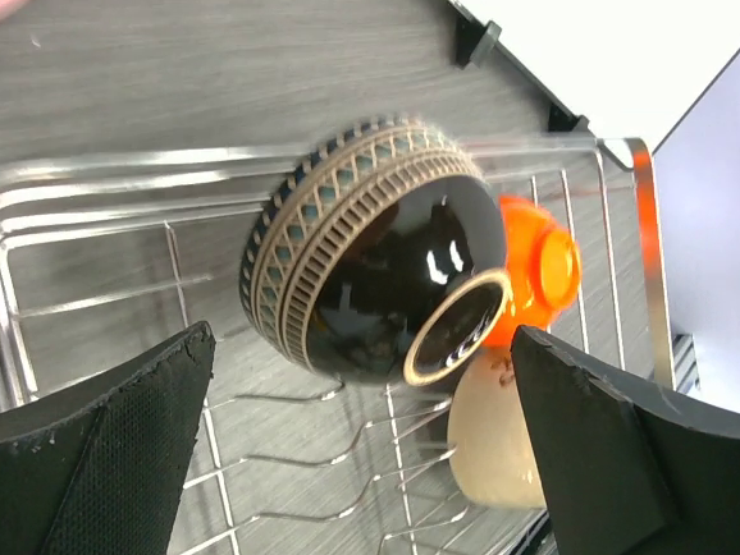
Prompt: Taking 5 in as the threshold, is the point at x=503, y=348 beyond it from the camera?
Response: yes

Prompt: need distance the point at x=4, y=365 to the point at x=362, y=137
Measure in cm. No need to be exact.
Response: 17 cm

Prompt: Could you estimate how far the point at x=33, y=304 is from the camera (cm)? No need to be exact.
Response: 21 cm

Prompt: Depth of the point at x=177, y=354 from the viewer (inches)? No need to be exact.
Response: 5 in

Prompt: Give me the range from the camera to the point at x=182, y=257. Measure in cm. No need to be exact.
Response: 25 cm

